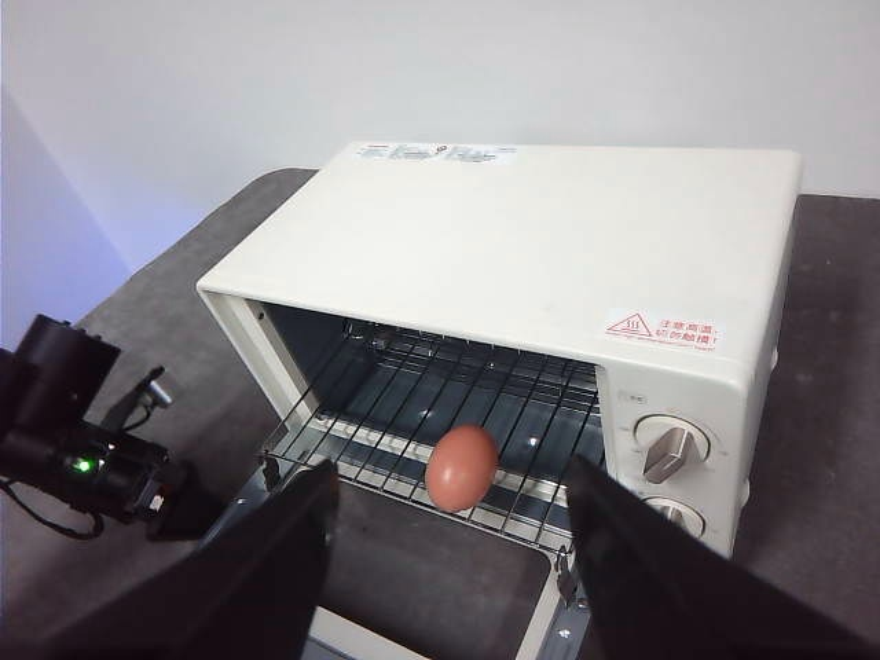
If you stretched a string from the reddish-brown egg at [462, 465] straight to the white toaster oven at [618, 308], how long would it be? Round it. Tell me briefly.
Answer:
Around 6 inches.
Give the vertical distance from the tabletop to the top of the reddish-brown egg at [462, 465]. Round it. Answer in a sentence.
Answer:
It reaches 3 inches.
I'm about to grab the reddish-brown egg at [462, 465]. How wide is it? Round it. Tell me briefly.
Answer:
2 inches or so.
